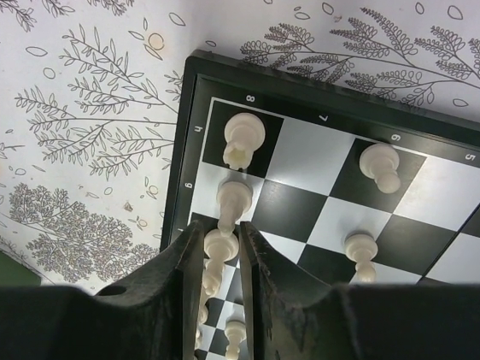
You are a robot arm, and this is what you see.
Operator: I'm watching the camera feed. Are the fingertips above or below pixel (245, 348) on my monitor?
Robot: The fingertips appear above pixel (245, 348) in the image.
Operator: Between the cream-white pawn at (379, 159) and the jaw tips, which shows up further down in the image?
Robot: The jaw tips are further down in the image.
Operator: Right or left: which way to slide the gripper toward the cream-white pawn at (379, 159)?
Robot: Right.
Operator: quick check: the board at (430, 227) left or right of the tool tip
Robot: I'd say right.
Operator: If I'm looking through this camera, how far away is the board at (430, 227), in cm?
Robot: About 15.9 centimetres from the camera.
